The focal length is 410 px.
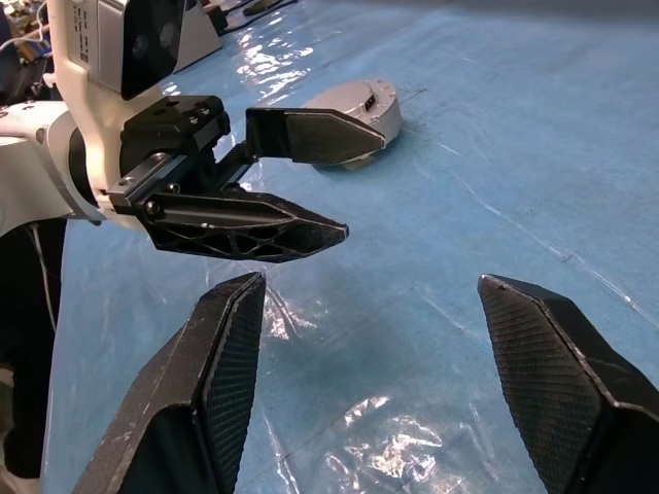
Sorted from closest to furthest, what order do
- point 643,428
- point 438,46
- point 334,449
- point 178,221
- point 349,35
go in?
1. point 643,428
2. point 178,221
3. point 334,449
4. point 438,46
5. point 349,35

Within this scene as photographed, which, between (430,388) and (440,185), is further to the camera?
(440,185)

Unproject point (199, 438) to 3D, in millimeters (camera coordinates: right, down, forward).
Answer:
(-20, 29, 63)

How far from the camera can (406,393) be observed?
188 millimetres

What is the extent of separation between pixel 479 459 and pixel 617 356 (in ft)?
0.370

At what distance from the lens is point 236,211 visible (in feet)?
0.488

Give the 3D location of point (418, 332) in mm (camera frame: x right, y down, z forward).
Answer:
(47, 41, 208)

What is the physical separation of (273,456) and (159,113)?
168 millimetres

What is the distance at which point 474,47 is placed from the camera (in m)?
0.434

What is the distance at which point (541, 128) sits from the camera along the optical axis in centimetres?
29.4

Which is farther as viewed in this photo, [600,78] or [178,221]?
[600,78]

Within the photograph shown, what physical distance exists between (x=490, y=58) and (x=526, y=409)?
414 millimetres

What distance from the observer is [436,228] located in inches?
10.10

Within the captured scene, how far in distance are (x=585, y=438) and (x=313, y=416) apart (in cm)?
15.1

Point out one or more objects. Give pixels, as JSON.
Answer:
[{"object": "lid", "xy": [362, 112]}]

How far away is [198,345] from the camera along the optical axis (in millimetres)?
71

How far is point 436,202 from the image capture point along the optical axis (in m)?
0.274

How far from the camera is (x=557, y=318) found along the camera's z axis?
7.3 cm
